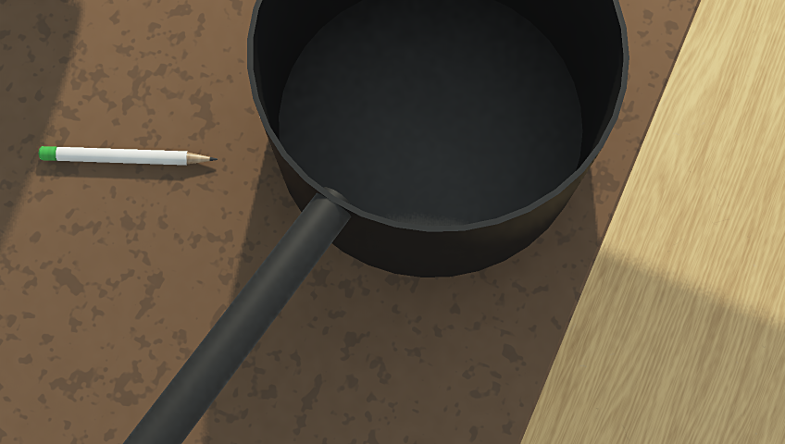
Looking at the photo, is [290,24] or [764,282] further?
[764,282]

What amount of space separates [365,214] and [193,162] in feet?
0.55

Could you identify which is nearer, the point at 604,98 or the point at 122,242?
the point at 604,98

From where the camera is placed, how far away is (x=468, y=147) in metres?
0.69

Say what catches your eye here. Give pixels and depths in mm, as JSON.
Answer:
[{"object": "pen", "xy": [120, 155], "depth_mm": 683}]

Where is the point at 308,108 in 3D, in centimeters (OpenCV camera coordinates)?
(-5.2, -7.0, 69.7)

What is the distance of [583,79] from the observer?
26.74 inches

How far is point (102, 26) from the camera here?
716mm

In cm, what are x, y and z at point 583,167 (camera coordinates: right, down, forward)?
(9.7, -2.7, 57.0)

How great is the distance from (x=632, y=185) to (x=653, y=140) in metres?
0.07

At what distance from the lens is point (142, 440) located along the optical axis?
505 millimetres

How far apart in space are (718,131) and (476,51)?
2.826ft

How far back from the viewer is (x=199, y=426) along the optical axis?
25.49 inches

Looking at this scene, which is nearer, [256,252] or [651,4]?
[256,252]

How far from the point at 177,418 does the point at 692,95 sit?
1.13 m

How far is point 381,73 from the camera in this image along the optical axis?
0.70m

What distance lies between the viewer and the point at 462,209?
679 millimetres

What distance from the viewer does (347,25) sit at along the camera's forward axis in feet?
2.34
